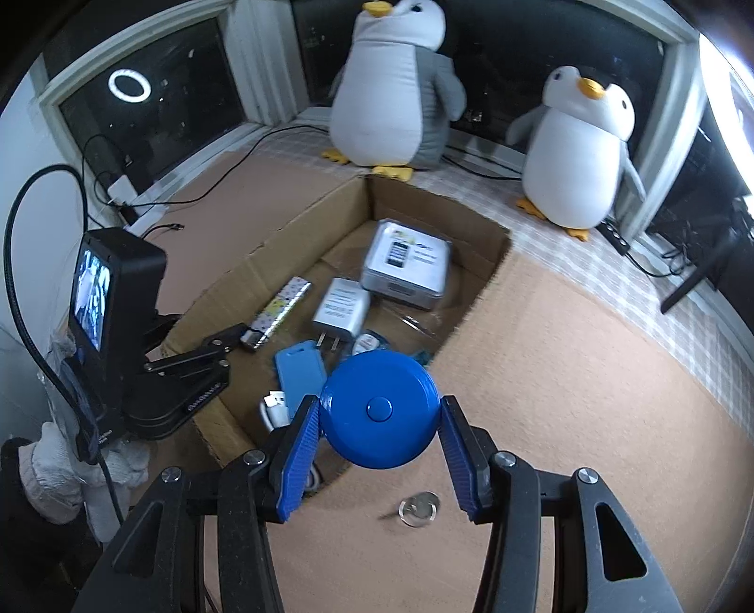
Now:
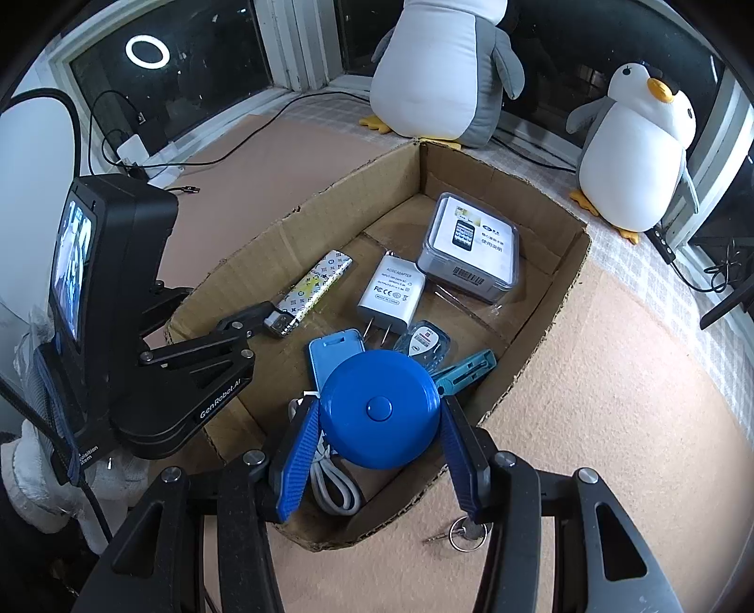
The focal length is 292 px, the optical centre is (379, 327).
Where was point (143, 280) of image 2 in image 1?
[145, 309]
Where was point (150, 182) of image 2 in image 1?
[140, 221]
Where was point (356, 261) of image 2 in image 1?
[314, 284]
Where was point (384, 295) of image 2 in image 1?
[332, 311]
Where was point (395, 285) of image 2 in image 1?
[341, 302]
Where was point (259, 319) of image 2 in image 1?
[236, 337]
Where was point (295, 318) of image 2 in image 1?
[265, 335]
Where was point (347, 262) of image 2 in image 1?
[306, 285]
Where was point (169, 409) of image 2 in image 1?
[166, 399]
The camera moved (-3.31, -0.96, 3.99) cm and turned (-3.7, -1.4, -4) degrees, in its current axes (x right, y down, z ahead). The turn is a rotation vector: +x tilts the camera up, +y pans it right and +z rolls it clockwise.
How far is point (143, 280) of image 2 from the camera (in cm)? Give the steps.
In image 1: (145, 309)
Lens distortion: too large to triangulate
Estimated depth ≈ 7.2 cm
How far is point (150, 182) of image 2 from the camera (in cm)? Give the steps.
In image 1: (140, 221)
Lens distortion: too large to triangulate
Estimated depth ≈ 31.3 cm
